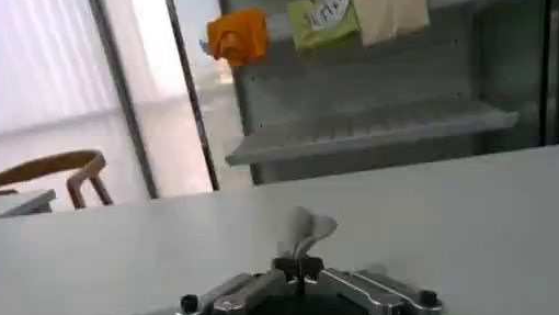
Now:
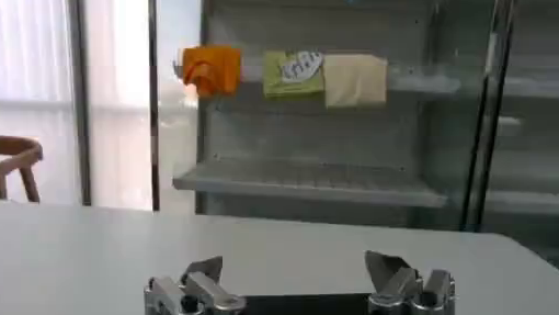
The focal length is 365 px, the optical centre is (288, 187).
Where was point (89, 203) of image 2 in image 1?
[155, 196]
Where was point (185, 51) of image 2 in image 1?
[209, 25]
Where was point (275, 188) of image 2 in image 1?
[328, 144]
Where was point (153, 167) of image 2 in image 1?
[205, 150]
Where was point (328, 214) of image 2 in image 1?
[387, 160]
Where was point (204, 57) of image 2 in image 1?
[228, 27]
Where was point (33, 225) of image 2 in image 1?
[109, 226]
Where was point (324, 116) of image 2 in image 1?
[364, 59]
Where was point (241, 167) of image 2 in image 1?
[289, 131]
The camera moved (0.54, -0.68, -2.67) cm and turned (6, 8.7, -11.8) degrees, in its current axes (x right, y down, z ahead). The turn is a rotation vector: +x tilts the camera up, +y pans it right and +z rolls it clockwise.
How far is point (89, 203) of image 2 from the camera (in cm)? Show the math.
Same point in image 1: (155, 196)
Lens distortion: small
Corrected for the turn = (155, 196) rotated by (-6, -8.7, 11.8) degrees = (85, 201)
Parallax in x = 85 - 89 = -4 px, too small to triangulate
Depth ~ 191.9 cm
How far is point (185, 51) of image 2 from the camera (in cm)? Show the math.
Same point in image 1: (209, 25)
Lens distortion: small
Corrected for the turn = (209, 25) rotated by (-6, -8.7, 11.8) degrees = (185, 45)
Parallax in y = 45 - 51 = -6 px, too small to triangulate
Depth ~ 113.6 cm
